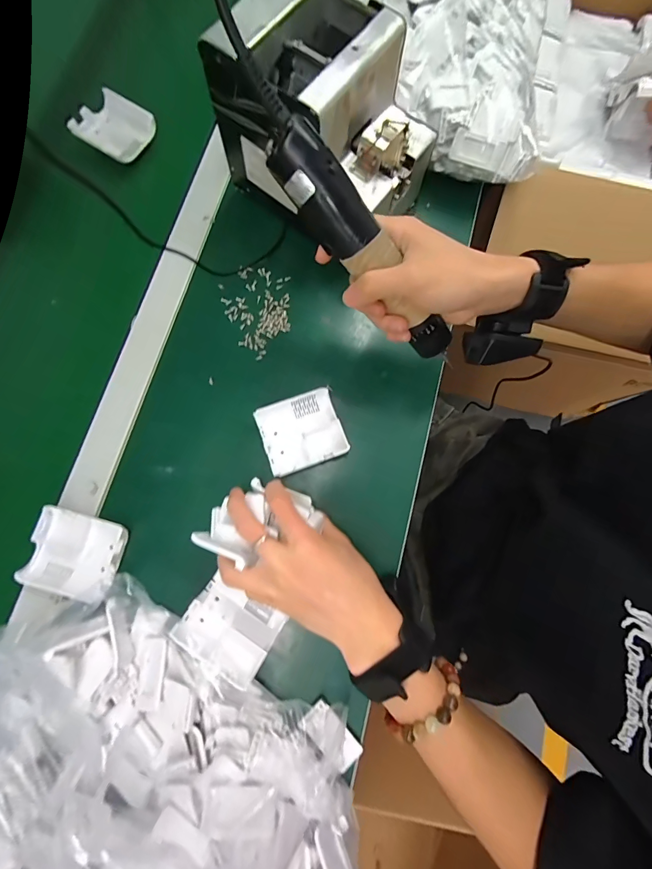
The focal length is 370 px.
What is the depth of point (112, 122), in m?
0.435
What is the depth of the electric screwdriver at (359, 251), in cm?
28.8
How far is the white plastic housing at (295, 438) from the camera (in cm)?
37.3
